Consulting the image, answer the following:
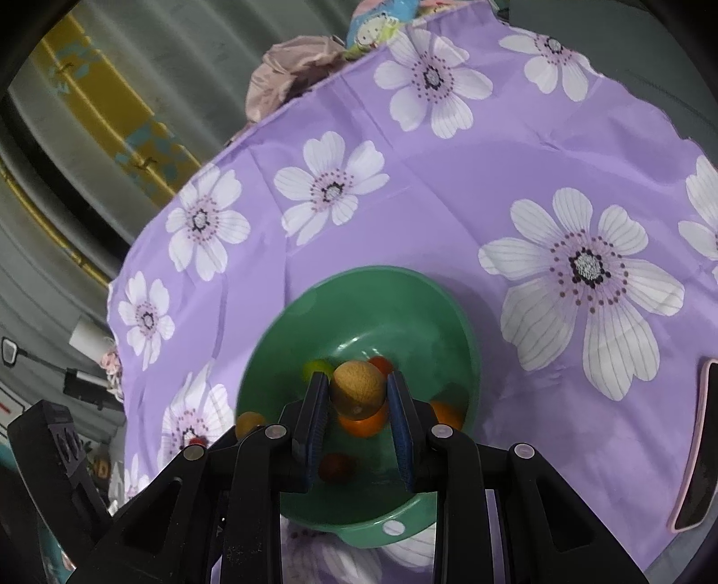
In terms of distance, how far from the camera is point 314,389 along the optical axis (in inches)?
4.11

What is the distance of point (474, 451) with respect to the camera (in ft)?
0.220

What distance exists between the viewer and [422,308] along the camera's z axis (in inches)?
8.73

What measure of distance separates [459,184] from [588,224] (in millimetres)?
194

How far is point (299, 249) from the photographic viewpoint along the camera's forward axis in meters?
0.449

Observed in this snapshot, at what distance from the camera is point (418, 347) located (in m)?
0.243

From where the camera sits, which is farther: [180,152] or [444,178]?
[180,152]

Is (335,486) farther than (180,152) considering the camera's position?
No

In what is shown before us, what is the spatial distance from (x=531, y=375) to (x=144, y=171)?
116.6 cm

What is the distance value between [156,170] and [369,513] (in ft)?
3.645

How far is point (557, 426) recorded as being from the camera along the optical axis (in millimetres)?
151

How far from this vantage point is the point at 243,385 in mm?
231

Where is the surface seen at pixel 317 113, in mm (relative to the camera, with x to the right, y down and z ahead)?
(-77, -366, 424)

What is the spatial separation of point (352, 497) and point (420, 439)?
0.476 feet

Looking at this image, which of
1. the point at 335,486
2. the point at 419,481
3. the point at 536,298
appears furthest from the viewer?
the point at 536,298

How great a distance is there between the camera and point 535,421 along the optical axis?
163 mm

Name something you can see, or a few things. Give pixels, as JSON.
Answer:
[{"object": "yellow patterned panel", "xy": [112, 112]}]

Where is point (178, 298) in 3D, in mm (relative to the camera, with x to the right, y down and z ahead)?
(-432, -22, 565)
